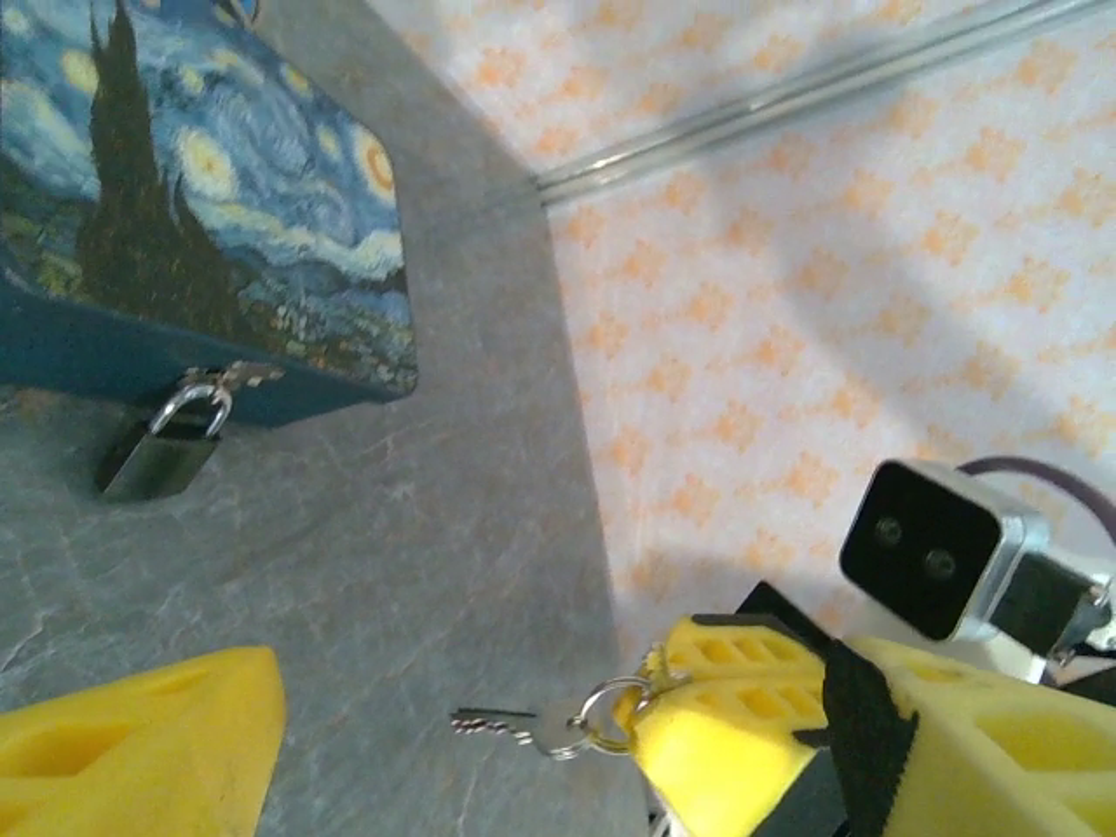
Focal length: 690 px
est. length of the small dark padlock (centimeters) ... 5.7
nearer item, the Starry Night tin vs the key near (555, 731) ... key
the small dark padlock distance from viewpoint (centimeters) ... 23.7
